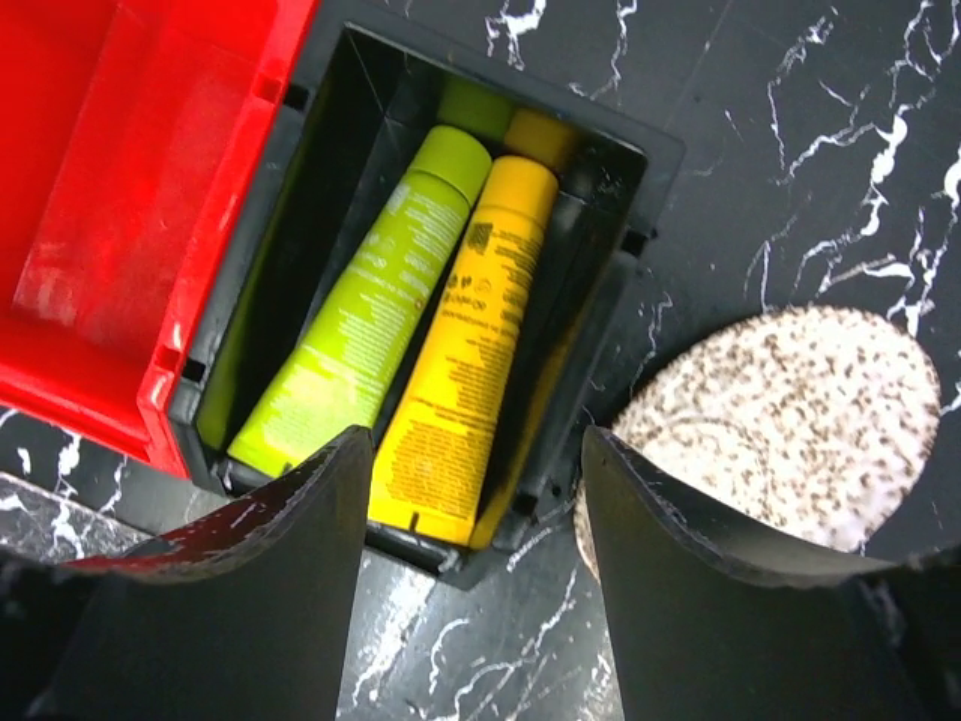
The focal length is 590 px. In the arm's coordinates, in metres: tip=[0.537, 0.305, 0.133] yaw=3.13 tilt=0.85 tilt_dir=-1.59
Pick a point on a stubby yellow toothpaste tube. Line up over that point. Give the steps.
Stubby yellow toothpaste tube: pixel (436, 446)
Going straight down, the gripper lands at: (481, 414)
Error right in the picture ≈ -0.017 m
Error up in the picture ≈ -0.011 m
Picture right, in the arm's axes = (cos(yaw), sin(yaw)) = (cos(3.13), sin(3.13)) = (-1.000, 0.012)
Picture up, in the arm's axes = (-sin(yaw), cos(yaw)) = (-0.012, -1.000)
Move = error right × picture right + error up × picture up = -0.017 × (-1.000, 0.012) + (-0.011) × (-0.012, -1.000) = (0.017, 0.011) m
Goal = tip + move = (0.537, 0.305) + (0.017, 0.011) = (0.554, 0.316) m
Length of the move = √(0.017² + 0.011²) = 0.02025 m
Lined up before moving (within 0.02 m)? 0.02025 ≥ 0.02, so no
